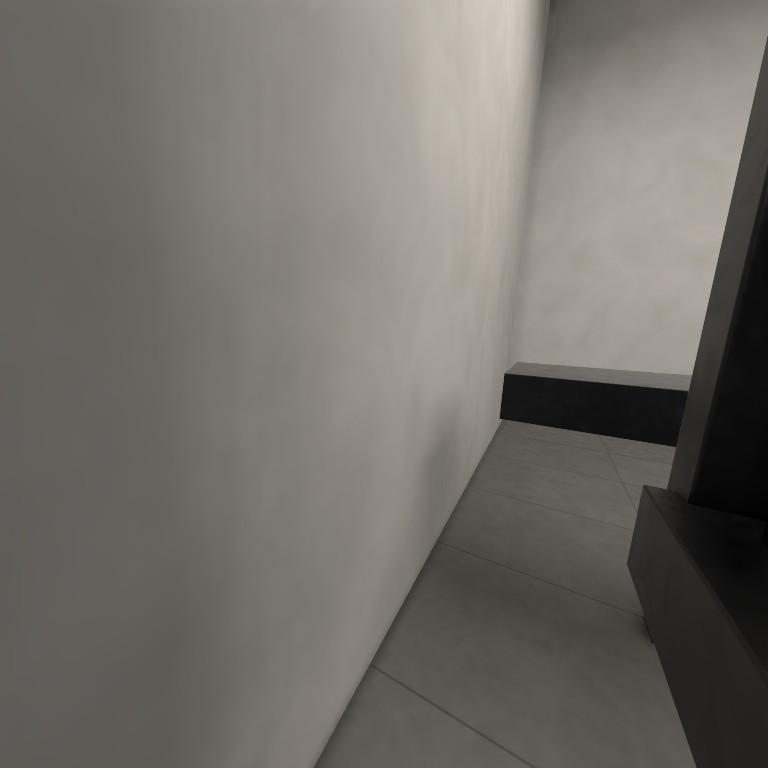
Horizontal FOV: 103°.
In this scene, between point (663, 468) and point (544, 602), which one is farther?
point (663, 468)

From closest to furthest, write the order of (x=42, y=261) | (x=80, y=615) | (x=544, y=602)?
(x=42, y=261)
(x=80, y=615)
(x=544, y=602)

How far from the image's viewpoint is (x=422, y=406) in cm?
101.8

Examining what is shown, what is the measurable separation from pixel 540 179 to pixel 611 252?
1.020m

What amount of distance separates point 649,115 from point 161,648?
14.199 feet

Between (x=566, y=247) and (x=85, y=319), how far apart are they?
3.726 meters

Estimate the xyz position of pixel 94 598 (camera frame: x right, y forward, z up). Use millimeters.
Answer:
(-270, 283, -200)

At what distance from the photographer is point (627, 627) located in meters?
1.020

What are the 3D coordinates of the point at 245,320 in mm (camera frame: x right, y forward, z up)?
(-177, 389, 81)

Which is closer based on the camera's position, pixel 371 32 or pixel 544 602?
pixel 371 32

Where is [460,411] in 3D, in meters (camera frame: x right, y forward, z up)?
(0.384, 1.524, -0.138)

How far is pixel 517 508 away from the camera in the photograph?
5.546 ft

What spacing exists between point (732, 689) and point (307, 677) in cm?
73.9

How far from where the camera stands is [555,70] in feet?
9.492

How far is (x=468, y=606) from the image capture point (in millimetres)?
1076

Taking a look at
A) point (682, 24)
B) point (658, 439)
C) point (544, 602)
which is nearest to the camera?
point (658, 439)

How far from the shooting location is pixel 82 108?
0.784ft

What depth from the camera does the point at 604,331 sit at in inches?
118.08

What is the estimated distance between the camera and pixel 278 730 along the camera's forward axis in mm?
545

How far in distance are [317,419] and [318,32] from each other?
1.904 ft

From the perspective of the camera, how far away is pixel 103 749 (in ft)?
0.997

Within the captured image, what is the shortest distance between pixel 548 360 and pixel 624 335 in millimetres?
681
